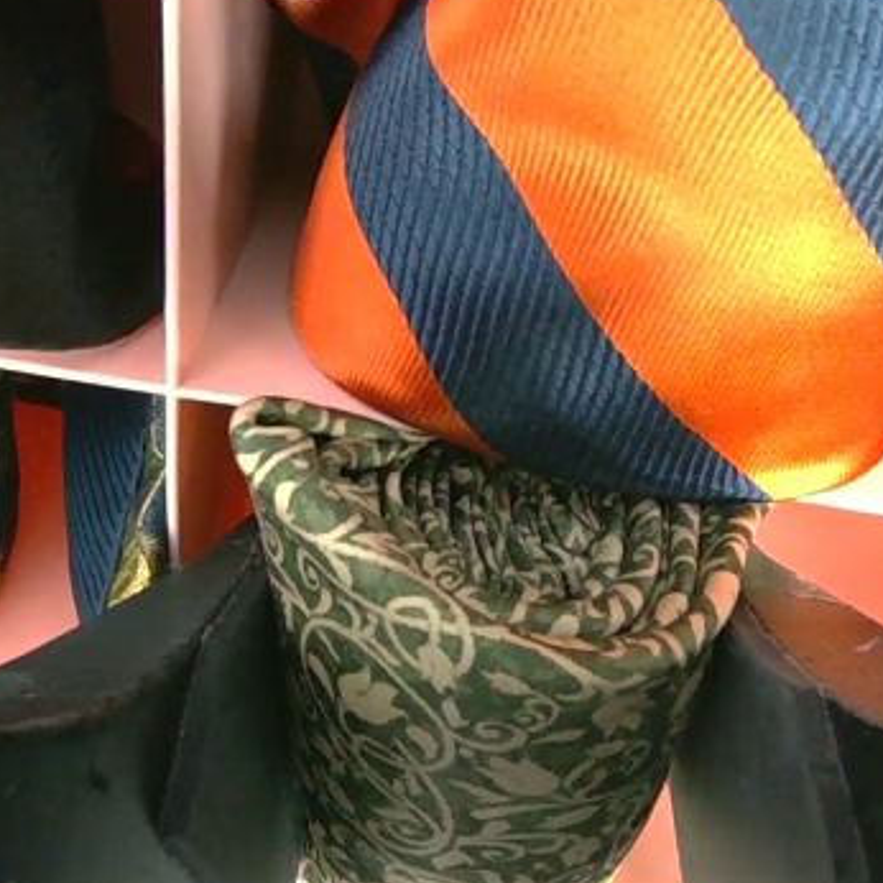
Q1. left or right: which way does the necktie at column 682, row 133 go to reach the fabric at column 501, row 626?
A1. Left.

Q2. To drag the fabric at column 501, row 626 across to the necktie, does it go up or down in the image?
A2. Up.

